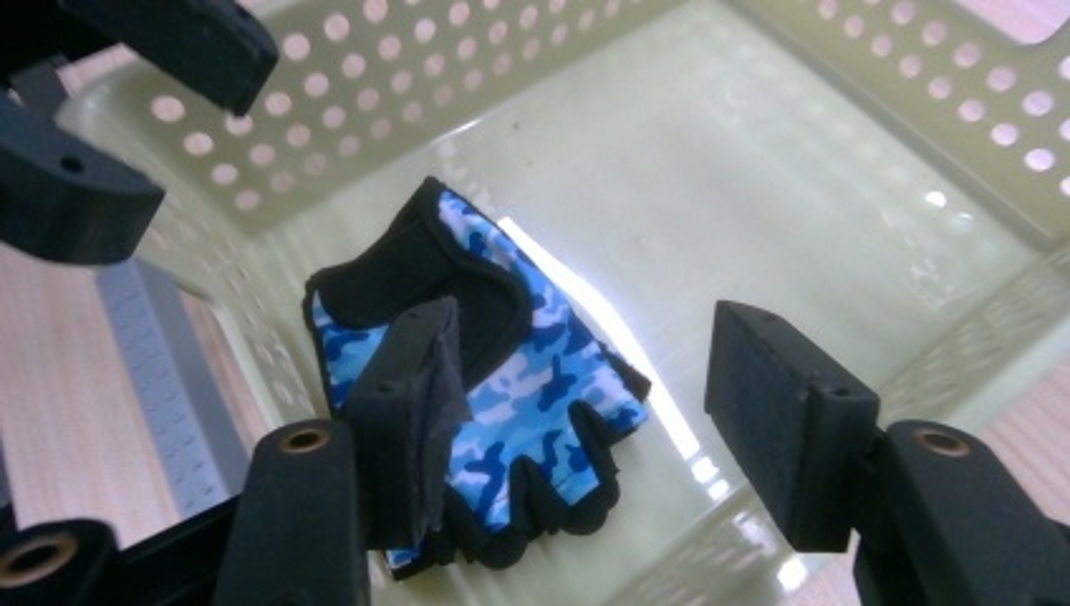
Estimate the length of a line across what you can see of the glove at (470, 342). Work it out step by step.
True span ~ 11.8 cm
Edges: (417, 195), (539, 534)
Apparent span = sqrt((539 - 417)**2 + (534 - 195)**2) = 360 px
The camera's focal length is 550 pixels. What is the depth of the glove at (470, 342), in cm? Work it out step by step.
Distance = focal length * true span / apparent span = 550 * 11.8 / 360 = 18.0 cm
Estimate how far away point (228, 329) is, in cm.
16.1
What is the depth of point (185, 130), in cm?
18.3
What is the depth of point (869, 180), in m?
0.227
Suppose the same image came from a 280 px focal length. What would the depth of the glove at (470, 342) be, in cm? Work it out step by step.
Distance = focal length * true span / apparent span = 280 * 11.8 / 360 = 9.2 cm
